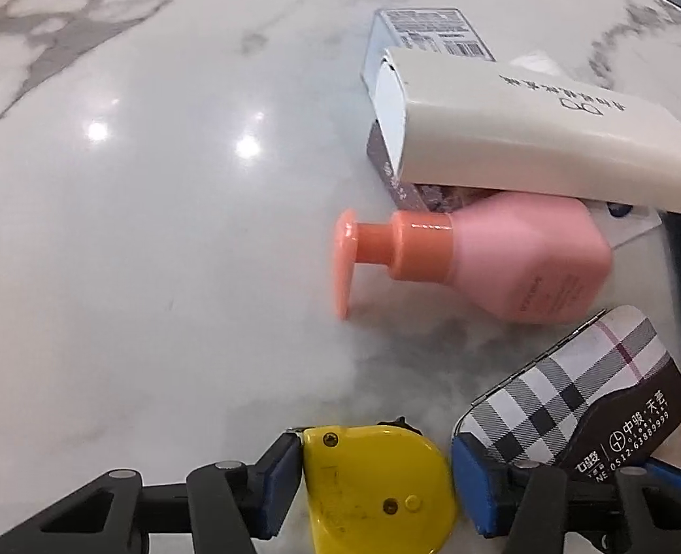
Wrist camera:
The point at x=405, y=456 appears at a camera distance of 14 cm.
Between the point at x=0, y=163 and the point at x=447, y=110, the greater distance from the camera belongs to the point at x=0, y=163.
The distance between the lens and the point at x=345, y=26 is 27 cm.
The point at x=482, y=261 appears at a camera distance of 16 cm.
